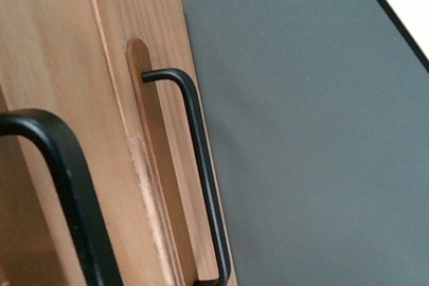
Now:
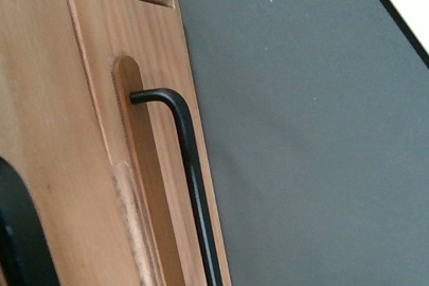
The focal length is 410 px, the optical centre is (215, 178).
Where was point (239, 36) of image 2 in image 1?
[237, 21]
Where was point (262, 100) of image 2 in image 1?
[258, 81]
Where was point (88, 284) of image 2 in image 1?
[113, 240]
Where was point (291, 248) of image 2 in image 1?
[288, 220]
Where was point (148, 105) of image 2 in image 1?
[157, 84]
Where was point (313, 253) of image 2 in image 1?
[307, 224]
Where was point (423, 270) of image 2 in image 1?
[409, 237]
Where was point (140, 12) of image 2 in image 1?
out of view
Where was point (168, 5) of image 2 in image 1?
out of view
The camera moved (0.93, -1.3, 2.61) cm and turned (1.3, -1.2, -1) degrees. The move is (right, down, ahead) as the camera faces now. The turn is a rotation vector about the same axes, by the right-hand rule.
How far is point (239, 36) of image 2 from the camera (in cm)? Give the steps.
Match in image 1: (237, 21)
Lens distortion: small
With the camera's turn undone = (237, 21) rotated by (-1.3, 1.2, 1) degrees = (248, 32)
Parallax in x = 248 - 239 = 9 px, too small to triangulate
Depth: about 34.8 cm
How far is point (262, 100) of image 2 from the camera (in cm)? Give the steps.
Match in image 1: (258, 81)
Lens distortion: small
With the camera's turn undone = (258, 81) rotated by (-1.3, 1.2, 1) degrees = (268, 91)
Parallax in y = 91 - 100 = -9 px, too small to triangulate
Depth: about 35.9 cm
